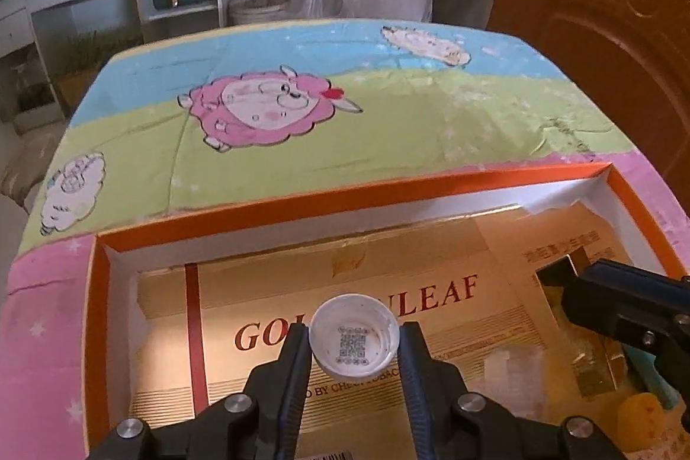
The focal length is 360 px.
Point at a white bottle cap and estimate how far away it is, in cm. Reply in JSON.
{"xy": [354, 332], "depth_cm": 12.1}
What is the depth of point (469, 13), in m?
1.14
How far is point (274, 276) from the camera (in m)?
0.16
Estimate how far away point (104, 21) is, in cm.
113.3
